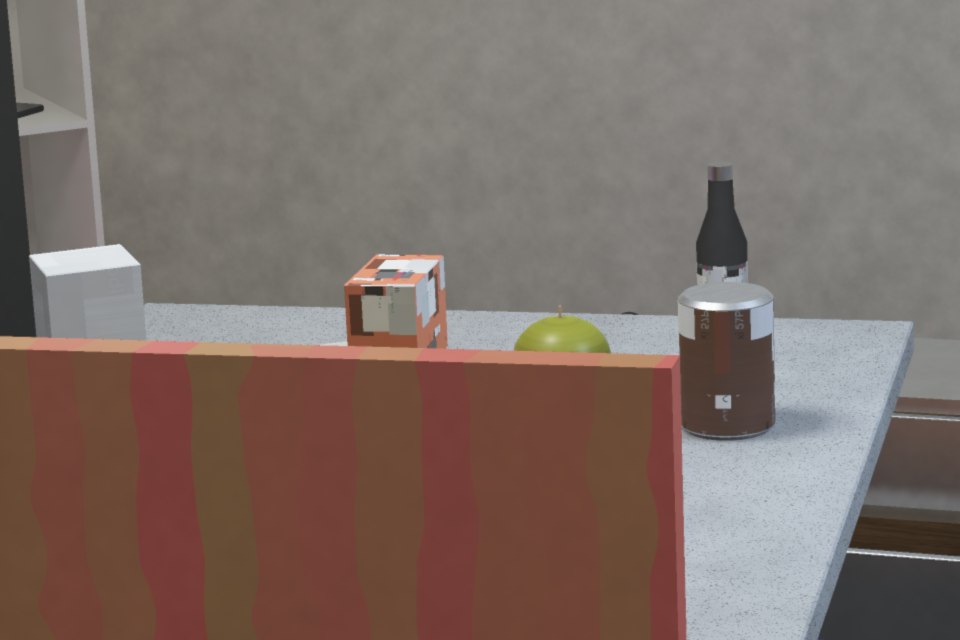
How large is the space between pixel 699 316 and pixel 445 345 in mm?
196

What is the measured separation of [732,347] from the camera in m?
2.022

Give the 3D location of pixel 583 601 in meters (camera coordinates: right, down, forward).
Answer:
(0.046, 0.124, 1.162)

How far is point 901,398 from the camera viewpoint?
2.948 metres

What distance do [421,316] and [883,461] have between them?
1.136 m

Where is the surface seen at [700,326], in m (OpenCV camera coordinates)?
(0.169, 0.005, 2.025)

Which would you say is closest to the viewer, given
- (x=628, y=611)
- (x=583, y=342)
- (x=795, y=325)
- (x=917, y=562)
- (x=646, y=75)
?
(x=628, y=611)

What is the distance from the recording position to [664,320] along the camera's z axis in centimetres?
239.2

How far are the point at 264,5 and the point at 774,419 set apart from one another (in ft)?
8.283

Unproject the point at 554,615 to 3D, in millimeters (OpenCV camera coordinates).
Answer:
(33, 131, 1167)

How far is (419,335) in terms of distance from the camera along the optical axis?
76.70 inches

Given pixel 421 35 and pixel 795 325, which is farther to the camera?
pixel 421 35

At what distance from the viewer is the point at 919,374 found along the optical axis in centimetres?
302.8

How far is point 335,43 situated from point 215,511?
3271 mm

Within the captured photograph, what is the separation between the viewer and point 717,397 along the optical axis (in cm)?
203.4

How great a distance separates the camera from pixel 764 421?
2049 millimetres

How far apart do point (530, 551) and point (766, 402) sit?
90.8cm

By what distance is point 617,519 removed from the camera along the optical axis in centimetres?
114.7

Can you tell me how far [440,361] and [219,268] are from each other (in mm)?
3484

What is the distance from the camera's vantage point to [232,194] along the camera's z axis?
4557mm

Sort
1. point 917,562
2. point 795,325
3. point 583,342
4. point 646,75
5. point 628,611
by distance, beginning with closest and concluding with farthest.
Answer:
point 628,611 < point 583,342 < point 795,325 < point 917,562 < point 646,75
